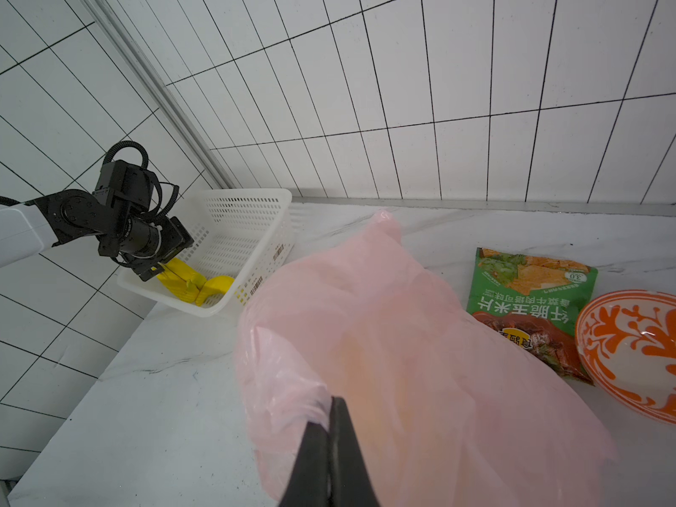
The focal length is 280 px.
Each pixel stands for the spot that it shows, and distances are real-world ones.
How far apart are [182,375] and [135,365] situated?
13.8 centimetres

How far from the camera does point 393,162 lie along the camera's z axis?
54.3cm

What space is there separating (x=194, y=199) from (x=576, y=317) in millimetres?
753

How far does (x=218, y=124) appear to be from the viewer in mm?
670

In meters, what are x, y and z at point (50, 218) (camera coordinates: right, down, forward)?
(-0.351, -0.040, 0.334)

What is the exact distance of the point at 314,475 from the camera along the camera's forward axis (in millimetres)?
64

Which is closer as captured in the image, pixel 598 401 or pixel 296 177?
pixel 598 401

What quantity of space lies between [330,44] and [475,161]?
0.29 meters

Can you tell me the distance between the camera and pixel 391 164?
547mm

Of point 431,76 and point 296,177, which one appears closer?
point 431,76

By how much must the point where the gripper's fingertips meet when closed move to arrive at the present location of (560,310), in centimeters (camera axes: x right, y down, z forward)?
(24.9, 0.8, 22.9)

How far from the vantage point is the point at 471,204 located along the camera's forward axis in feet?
1.70

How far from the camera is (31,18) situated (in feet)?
1.57

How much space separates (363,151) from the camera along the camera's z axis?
55.2cm

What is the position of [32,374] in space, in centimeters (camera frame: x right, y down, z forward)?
(-58.7, 21.7, 52.3)

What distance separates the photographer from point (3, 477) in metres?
0.50

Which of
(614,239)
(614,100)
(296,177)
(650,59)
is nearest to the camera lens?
(650,59)

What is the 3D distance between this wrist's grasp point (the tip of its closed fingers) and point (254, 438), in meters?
0.04

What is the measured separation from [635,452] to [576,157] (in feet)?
1.09

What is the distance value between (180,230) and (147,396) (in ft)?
0.93

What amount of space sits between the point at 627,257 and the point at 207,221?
0.79 m

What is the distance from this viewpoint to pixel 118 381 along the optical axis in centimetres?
54.3

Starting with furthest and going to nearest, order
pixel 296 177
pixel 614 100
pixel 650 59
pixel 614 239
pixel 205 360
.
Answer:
pixel 296 177 → pixel 205 360 → pixel 614 239 → pixel 614 100 → pixel 650 59

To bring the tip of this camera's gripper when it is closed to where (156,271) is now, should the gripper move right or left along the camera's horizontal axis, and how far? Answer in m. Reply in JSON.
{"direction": "left", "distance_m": 0.324}

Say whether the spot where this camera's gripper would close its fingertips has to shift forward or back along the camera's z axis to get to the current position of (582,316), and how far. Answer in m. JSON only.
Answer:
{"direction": "forward", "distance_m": 0.198}

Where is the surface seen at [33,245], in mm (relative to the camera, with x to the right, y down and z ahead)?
(-352, -8, 315)

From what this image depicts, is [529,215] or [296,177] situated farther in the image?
[296,177]
